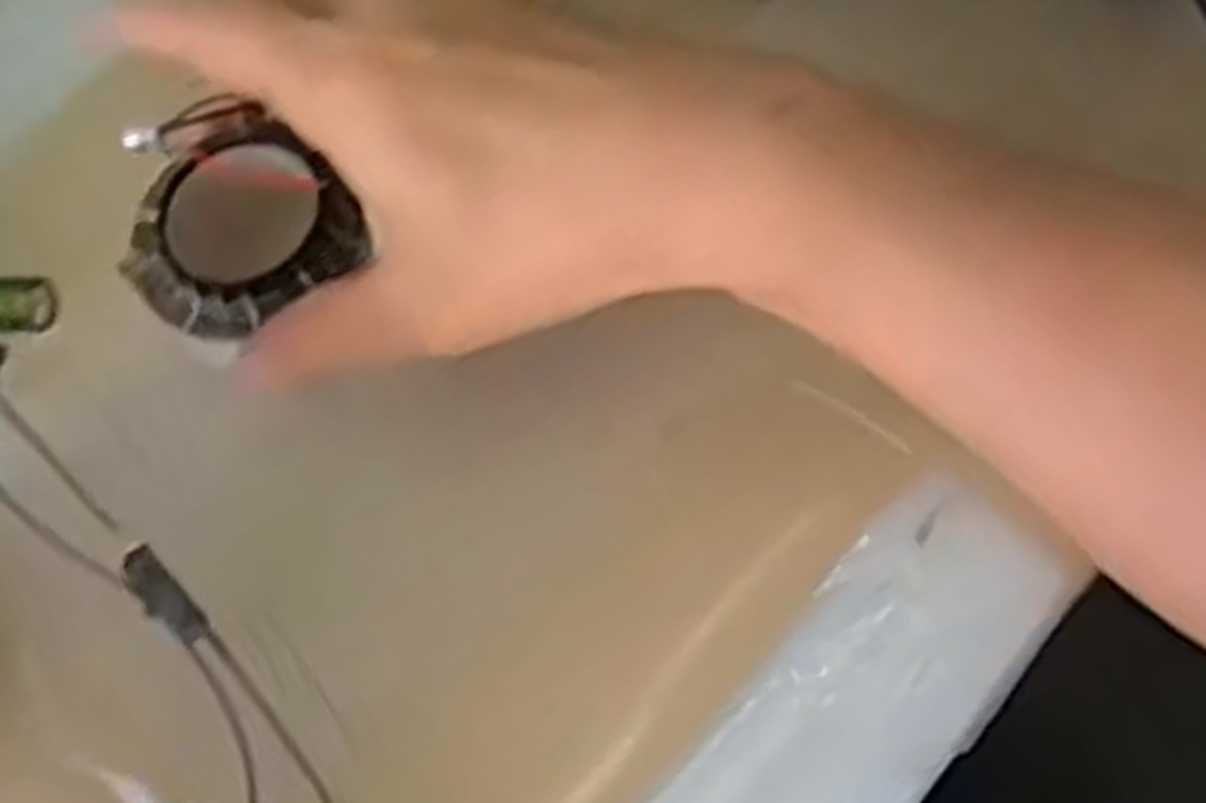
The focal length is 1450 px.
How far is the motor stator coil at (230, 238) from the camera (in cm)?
37.4
